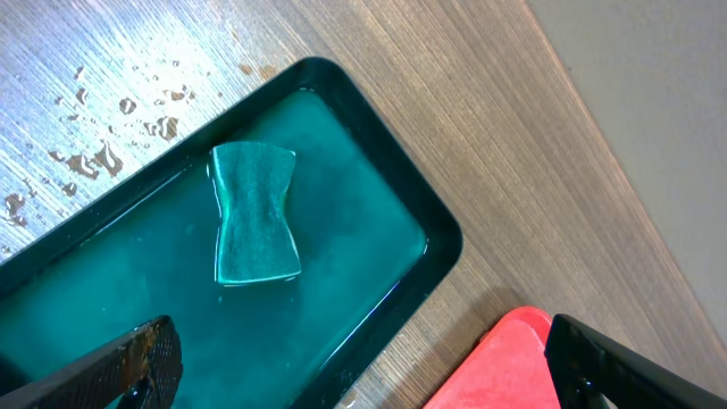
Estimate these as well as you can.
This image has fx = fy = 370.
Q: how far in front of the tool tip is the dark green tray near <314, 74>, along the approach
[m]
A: 0.215
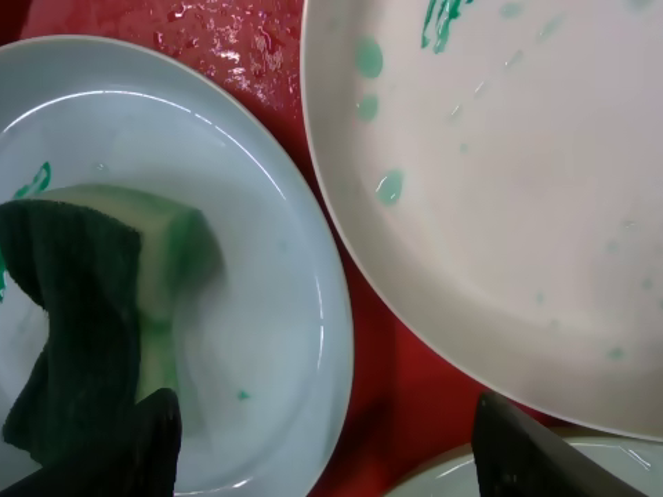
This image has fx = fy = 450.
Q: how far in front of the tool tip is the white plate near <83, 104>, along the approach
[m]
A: 0.089
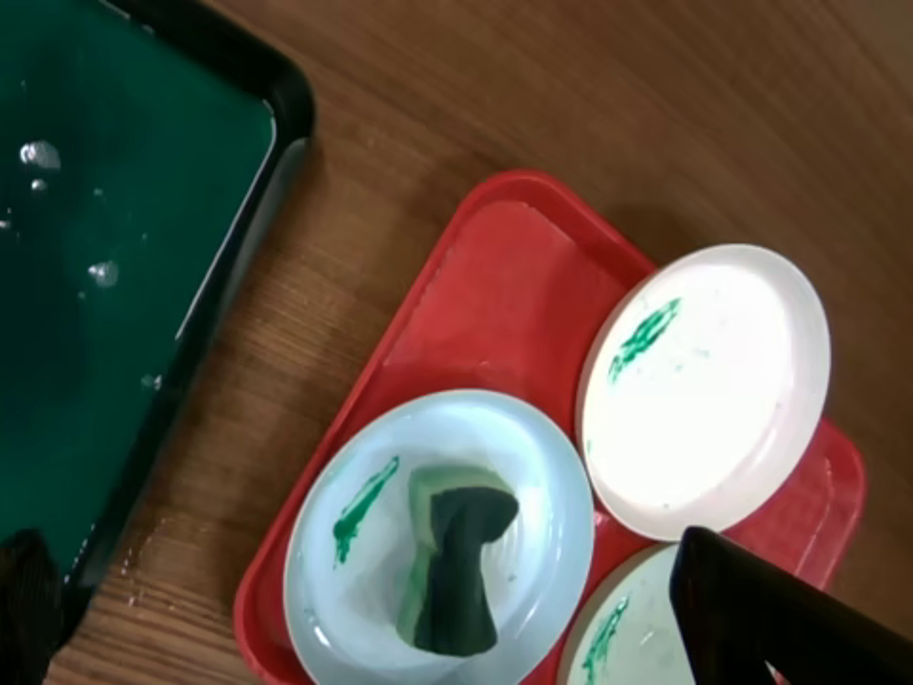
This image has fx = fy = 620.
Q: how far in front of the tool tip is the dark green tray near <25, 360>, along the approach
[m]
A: 0.163
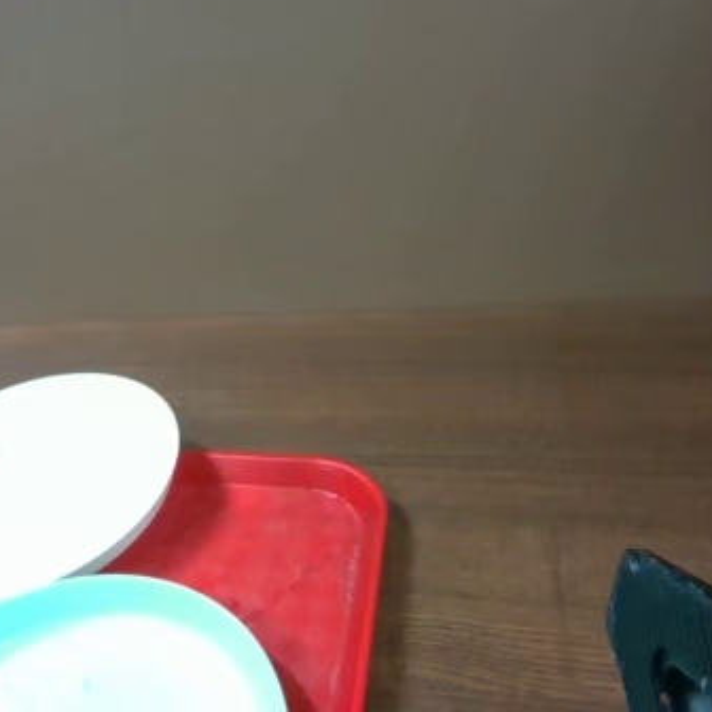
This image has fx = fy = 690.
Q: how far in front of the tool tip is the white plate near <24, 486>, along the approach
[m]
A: 0.273
